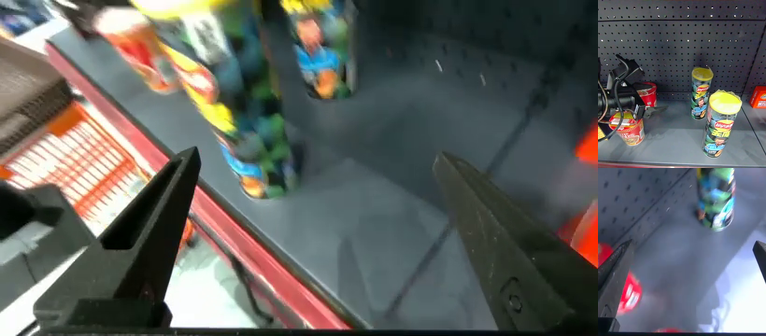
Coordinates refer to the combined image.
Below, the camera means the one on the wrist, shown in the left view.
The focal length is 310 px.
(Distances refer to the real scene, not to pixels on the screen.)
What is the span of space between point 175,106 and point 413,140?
0.330m

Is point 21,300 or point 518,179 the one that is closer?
point 518,179

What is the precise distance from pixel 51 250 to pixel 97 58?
1.164 feet

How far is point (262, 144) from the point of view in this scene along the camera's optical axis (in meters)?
0.251

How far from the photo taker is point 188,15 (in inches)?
6.30

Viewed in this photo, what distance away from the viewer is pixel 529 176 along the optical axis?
0.971 feet

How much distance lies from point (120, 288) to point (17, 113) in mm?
799

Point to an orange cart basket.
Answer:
(75, 159)

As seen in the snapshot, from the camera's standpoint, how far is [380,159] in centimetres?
33.3

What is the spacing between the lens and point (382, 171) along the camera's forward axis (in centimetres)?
32.4

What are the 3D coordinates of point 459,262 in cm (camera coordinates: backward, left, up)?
(-25.7, -13.7, -8.2)

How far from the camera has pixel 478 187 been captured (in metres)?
0.095

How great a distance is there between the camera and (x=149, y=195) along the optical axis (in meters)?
0.091

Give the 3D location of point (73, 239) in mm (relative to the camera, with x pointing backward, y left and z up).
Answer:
(-475, 349, -117)

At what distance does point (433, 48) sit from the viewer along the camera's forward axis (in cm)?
37.3

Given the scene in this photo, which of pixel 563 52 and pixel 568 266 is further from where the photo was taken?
pixel 563 52

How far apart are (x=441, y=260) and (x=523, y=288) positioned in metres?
0.206
